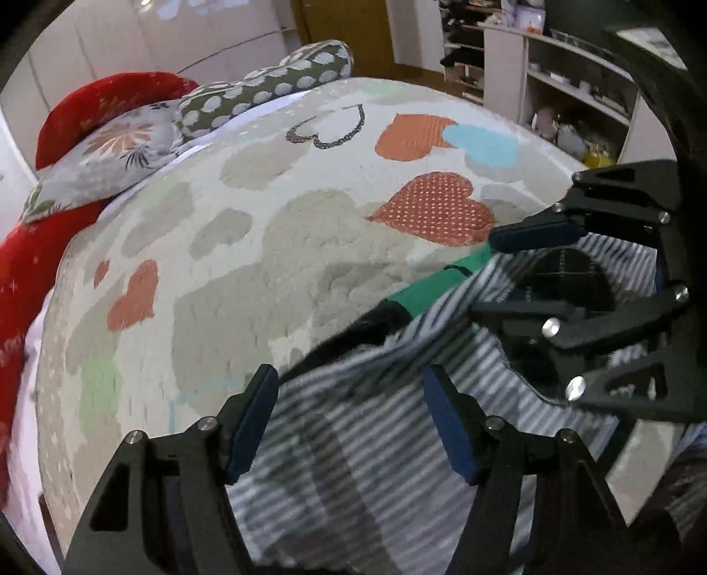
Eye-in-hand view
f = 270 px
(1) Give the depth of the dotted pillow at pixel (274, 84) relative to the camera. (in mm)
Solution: about 425 millimeters
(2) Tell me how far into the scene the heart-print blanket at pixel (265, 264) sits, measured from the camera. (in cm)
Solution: about 19.8 centimeters
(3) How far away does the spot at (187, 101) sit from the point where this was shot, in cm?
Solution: about 37.3 centimeters
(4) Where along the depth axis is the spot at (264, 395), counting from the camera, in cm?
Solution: about 9.8 centimeters
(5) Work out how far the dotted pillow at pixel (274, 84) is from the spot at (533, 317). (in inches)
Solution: about 24.0 inches
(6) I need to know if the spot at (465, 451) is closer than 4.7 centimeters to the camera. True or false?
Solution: false
